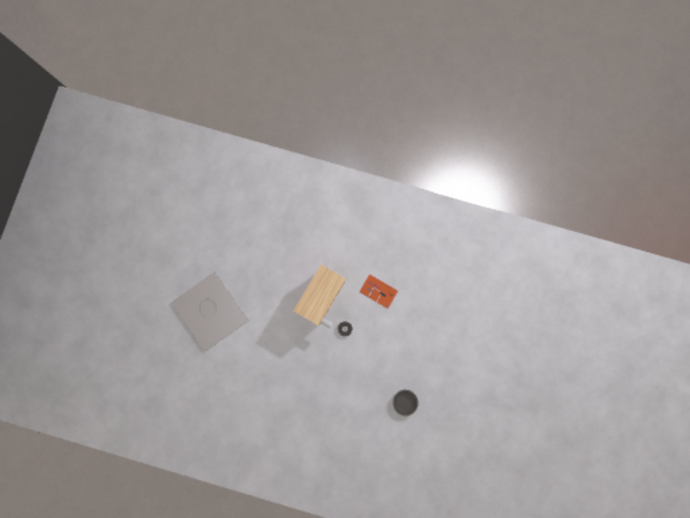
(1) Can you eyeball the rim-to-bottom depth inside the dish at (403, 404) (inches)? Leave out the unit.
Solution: 0.6
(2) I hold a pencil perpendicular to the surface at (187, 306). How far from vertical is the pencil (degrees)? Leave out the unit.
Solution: 0
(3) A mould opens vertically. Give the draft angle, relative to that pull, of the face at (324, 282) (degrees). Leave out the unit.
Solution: 90
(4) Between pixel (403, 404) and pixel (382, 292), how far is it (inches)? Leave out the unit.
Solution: 11.1
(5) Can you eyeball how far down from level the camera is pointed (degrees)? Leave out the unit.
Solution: 83
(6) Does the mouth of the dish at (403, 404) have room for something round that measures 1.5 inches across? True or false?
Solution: True
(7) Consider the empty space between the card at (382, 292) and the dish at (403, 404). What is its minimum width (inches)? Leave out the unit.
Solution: 8.0
